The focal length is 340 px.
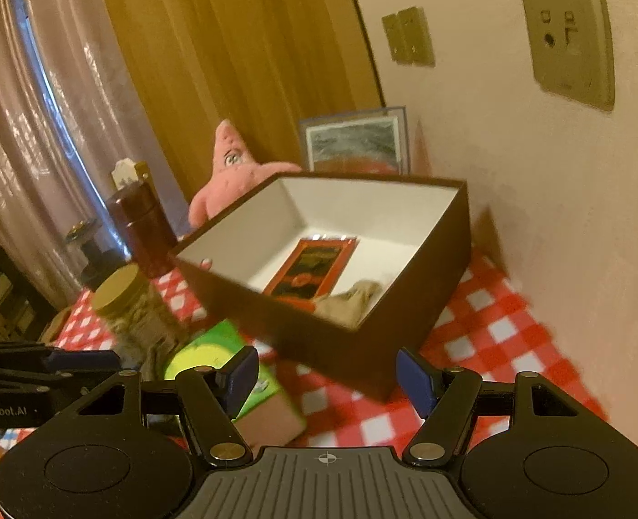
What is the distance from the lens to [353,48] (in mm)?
627

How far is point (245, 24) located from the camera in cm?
57.1

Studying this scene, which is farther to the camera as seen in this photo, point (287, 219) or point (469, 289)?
point (287, 219)

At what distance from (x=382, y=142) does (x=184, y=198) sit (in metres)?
0.48

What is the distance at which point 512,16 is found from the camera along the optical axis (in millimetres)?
198

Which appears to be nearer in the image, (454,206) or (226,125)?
(454,206)

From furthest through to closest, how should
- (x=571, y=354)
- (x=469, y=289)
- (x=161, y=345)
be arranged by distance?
(x=161, y=345), (x=469, y=289), (x=571, y=354)

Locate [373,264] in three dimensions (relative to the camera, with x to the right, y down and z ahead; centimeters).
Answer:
(7.9, 0.7, 49.1)

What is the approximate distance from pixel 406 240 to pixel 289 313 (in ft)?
0.86

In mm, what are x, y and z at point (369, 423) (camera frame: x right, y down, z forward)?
(49, 158, 300)

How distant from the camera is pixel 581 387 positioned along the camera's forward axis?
239 mm

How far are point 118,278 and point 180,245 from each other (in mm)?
107

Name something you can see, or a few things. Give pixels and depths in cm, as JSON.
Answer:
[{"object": "dark open box", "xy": [319, 344], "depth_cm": 30.2}, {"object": "crumpled beige cloth", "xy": [355, 303], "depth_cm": 41.3}, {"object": "pink star plush", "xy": [232, 175], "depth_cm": 62.3}, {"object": "brown bottle", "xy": [141, 230], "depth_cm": 62.7}, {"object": "green packet", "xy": [210, 353], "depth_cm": 32.3}, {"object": "gold-lidded jar", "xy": [132, 303], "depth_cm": 39.7}]

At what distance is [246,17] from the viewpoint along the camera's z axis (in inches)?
22.16

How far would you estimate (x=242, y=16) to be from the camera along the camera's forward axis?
1.838 feet

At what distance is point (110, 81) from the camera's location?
1.23 meters

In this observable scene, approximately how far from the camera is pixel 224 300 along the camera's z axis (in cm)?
40.5

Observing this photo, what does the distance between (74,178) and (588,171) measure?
195.2 cm
